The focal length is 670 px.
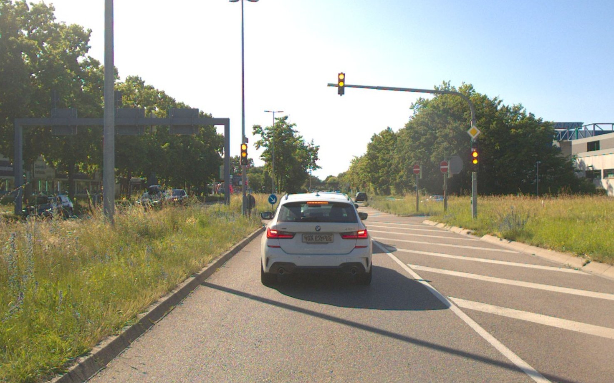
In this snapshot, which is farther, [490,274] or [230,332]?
[490,274]

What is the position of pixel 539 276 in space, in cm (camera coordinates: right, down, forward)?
(433, 151, 1244)

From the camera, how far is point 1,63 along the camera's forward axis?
4430 centimetres

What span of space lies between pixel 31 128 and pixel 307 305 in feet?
137

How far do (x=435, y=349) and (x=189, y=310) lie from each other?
11.3 ft

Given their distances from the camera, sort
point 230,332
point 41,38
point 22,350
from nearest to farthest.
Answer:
1. point 22,350
2. point 230,332
3. point 41,38

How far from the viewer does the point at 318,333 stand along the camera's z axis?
24.3ft

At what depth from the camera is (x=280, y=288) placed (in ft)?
34.9

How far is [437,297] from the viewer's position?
973cm

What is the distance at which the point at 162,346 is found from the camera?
6.83 metres

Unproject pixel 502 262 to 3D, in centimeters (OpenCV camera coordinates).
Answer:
(431, 150, 1475)

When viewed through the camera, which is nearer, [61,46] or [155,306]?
[155,306]

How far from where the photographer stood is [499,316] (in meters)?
8.41

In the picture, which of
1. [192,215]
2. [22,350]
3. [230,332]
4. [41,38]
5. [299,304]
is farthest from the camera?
[41,38]

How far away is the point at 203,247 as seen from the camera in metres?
14.3

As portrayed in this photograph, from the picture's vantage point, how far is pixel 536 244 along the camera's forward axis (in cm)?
1789

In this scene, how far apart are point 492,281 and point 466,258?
4.33 meters

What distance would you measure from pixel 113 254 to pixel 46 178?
241 feet

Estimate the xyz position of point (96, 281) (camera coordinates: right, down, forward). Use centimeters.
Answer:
(-277, 112, 896)

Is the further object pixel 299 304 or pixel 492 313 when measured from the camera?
pixel 299 304

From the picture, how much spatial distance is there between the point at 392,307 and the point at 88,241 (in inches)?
235

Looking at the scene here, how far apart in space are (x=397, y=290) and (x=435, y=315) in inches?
80.5

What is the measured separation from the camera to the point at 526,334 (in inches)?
283
